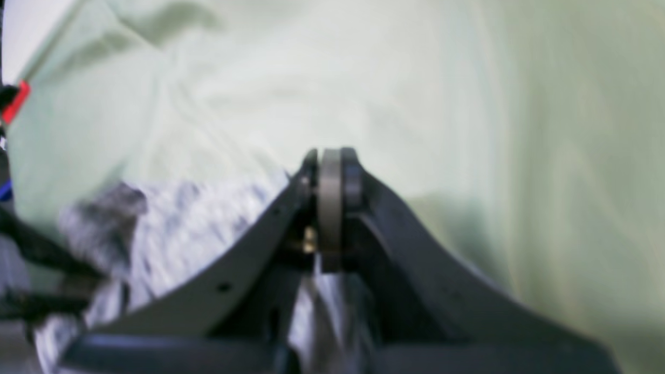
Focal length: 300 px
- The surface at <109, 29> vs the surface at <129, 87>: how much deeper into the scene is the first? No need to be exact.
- 5 cm.
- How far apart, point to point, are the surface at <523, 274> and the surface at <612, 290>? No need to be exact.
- 3 cm.
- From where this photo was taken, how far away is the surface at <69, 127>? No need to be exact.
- 31 cm.
